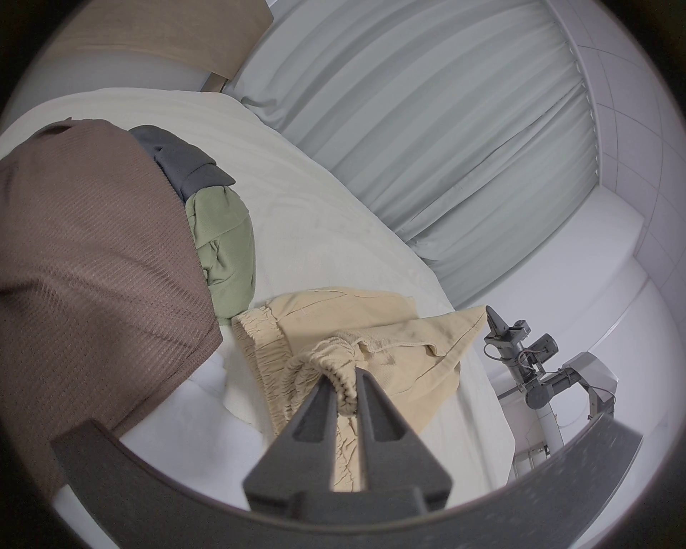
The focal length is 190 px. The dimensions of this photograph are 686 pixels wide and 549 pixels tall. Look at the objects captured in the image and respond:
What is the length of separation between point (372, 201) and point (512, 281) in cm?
180.7

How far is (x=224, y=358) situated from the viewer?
11.8 cm

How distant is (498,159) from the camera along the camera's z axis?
2.884 ft

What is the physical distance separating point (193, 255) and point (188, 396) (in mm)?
92

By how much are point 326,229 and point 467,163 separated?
1.216m

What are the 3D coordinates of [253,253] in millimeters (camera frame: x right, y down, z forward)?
(-93, -23, 180)

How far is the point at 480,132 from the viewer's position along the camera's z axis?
2.670 ft

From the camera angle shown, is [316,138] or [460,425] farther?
[316,138]

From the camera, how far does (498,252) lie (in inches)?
57.74

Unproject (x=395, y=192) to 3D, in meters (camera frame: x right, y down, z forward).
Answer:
(0.341, -0.537, 1.117)

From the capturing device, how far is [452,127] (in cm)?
80.8

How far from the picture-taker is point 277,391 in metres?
0.112

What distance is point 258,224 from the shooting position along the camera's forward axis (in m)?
0.240

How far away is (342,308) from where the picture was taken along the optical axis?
0.220m

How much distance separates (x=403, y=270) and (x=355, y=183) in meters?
0.650

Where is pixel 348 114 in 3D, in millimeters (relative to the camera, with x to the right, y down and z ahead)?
(28, -831, 772)

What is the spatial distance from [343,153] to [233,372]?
1118mm

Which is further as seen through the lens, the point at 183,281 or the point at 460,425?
the point at 460,425

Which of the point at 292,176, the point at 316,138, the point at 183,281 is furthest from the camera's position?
the point at 316,138

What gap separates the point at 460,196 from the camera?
1.081m

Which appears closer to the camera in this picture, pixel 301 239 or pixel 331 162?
pixel 301 239

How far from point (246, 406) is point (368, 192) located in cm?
119.3

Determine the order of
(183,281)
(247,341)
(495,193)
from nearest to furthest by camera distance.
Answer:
1. (183,281)
2. (247,341)
3. (495,193)
